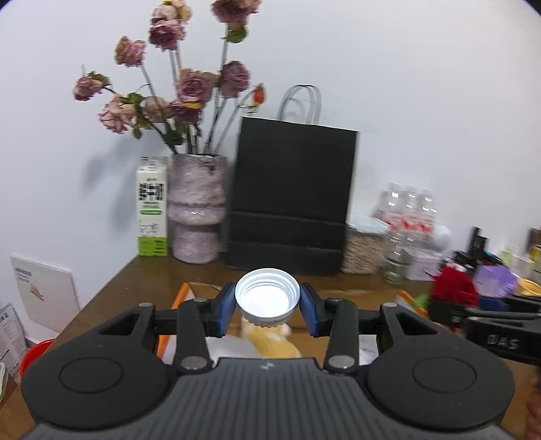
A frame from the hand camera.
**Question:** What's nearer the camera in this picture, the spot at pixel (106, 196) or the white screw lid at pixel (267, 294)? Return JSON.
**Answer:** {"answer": "white screw lid at pixel (267, 294)"}

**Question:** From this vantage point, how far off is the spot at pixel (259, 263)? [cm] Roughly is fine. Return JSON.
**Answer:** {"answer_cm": 55}

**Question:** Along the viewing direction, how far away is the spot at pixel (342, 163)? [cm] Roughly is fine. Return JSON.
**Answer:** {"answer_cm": 50}

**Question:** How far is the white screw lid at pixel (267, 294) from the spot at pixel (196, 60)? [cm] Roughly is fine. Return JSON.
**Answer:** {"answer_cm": 64}

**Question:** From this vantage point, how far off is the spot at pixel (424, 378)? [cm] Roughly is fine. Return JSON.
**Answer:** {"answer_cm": 5}

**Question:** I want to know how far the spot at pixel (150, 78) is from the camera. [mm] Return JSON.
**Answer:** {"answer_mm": 540}

